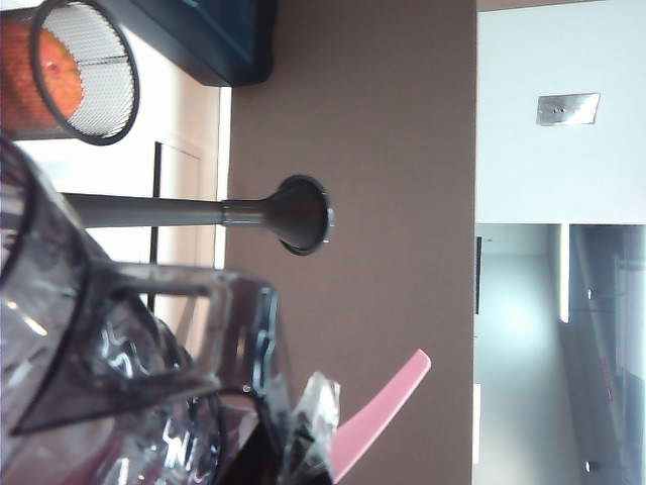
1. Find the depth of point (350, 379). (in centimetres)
56.1
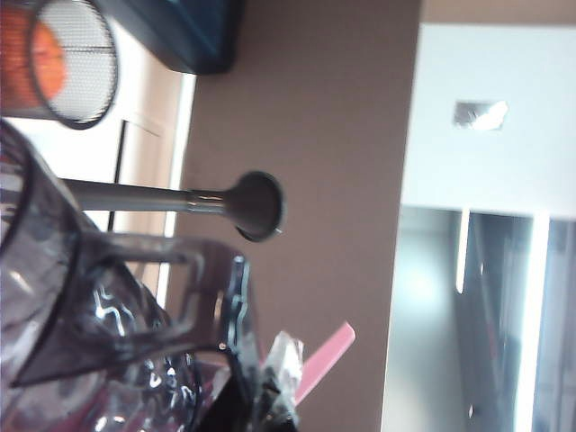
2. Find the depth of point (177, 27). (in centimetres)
45.4
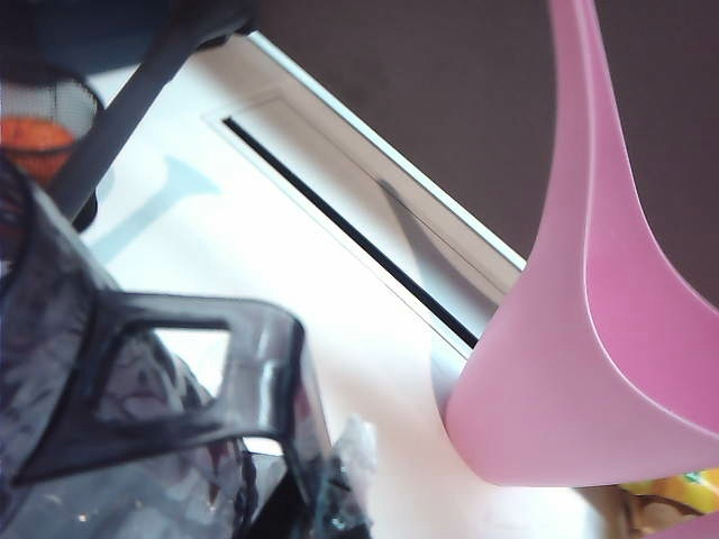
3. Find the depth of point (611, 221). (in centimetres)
31.8
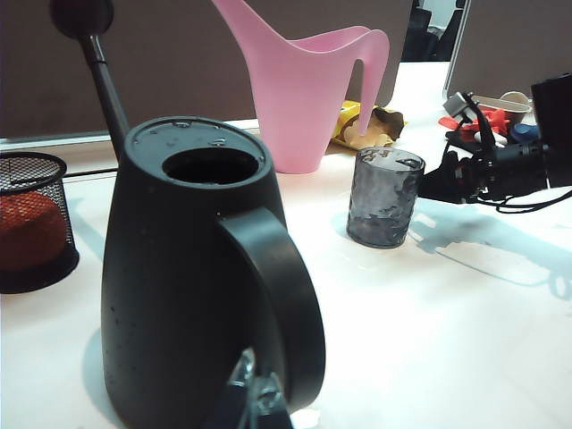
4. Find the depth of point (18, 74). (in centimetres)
58.1
